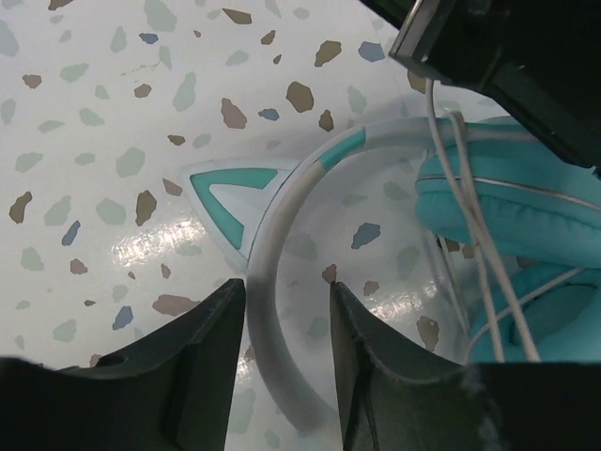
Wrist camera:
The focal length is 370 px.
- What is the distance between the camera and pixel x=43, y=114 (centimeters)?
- around 21.4 cm
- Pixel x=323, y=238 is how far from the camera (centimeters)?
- around 21.1 cm
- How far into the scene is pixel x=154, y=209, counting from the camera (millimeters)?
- around 212 mm
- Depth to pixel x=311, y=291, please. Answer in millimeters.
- around 211 mm
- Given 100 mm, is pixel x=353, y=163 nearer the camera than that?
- no
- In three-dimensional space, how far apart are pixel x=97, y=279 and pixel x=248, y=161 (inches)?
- around 4.4 in
